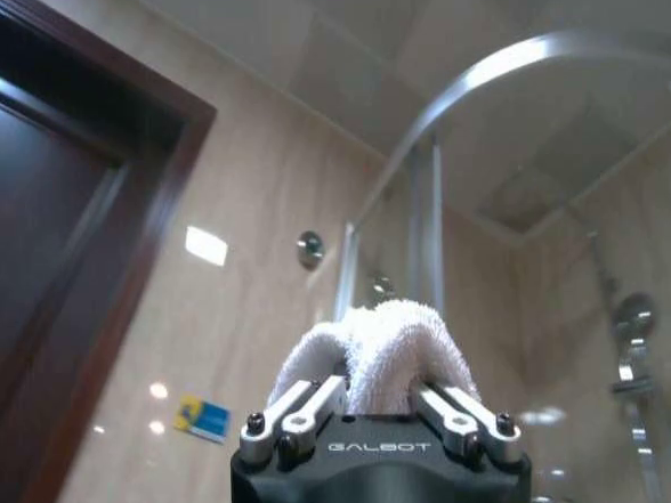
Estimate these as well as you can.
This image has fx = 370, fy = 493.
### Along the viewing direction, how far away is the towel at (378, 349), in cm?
Approximately 17.8 cm

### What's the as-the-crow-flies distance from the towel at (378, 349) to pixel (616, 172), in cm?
Approximately 159.9 cm

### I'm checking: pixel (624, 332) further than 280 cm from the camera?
No

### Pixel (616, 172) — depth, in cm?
Approximately 136.3 cm

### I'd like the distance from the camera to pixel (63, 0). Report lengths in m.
Approximately 1.174 m

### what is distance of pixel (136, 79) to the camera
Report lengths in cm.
Approximately 115.6 cm

